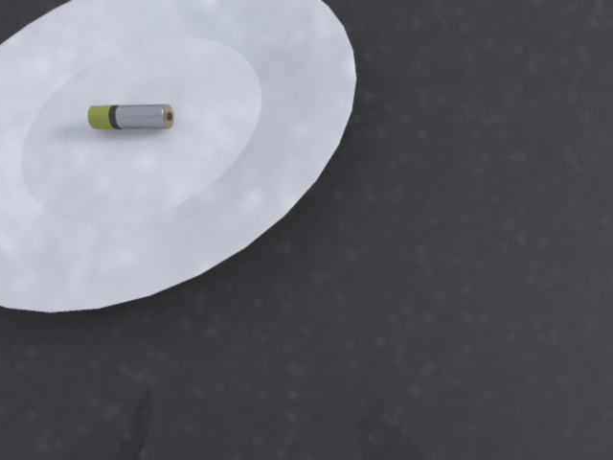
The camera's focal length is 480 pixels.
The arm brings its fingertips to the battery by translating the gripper 83 mm to the left, 54 mm up and 181 mm forward.
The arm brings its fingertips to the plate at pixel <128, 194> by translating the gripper 79 mm to the left, 15 mm up and 151 mm forward.
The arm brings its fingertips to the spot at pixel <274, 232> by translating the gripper 2 mm to the right, 4 mm up and 119 mm forward.
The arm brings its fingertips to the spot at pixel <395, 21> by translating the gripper 78 mm to the right, 107 mm up and 230 mm forward.
